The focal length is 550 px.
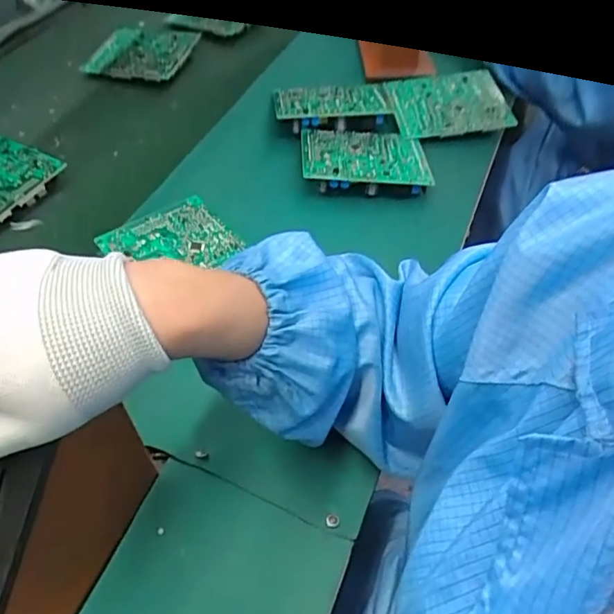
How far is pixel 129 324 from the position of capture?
252 millimetres

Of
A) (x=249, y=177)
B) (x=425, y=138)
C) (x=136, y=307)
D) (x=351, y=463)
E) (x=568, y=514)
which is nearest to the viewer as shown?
(x=568, y=514)

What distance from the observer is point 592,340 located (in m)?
0.225

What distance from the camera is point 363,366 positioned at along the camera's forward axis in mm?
362

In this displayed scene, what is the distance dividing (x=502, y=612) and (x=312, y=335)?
161mm

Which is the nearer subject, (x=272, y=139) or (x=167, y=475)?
(x=167, y=475)

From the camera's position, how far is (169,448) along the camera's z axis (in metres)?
0.417

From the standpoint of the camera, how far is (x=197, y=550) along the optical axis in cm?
38.3

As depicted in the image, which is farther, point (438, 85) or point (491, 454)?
point (438, 85)

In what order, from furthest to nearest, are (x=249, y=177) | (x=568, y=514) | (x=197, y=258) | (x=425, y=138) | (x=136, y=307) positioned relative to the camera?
(x=249, y=177) → (x=425, y=138) → (x=197, y=258) → (x=136, y=307) → (x=568, y=514)

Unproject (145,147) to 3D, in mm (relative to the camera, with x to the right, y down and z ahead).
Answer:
(-256, -252, 874)

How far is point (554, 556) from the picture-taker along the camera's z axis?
0.696 ft

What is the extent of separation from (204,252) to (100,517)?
245 millimetres

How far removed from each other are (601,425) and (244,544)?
0.883 feet

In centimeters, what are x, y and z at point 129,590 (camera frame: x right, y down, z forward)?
(-11.7, 18.6, 36.3)

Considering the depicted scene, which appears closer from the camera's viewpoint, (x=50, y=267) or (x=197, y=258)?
(x=50, y=267)

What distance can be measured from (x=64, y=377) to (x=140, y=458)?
0.177 m

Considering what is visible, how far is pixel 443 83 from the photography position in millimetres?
663

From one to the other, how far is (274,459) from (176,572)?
0.100 metres

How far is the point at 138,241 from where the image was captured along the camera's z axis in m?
0.521

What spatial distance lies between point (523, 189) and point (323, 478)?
0.637 metres

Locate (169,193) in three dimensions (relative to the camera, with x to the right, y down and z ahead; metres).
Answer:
(-0.159, -0.132, 0.640)

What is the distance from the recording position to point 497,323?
0.285m
